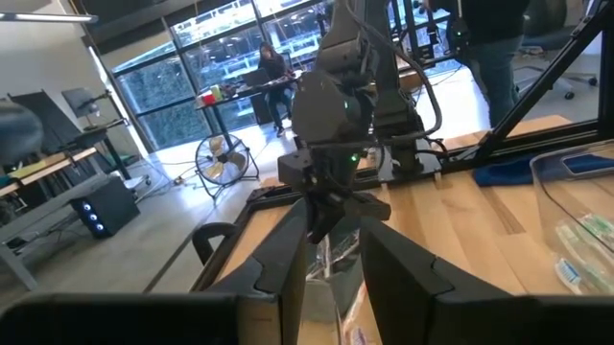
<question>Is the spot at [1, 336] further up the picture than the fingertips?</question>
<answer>no</answer>
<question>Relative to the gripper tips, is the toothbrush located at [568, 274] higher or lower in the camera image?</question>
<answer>lower</answer>
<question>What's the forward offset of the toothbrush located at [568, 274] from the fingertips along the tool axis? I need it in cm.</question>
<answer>18 cm</answer>
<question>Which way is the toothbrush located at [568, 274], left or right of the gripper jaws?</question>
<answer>right</answer>
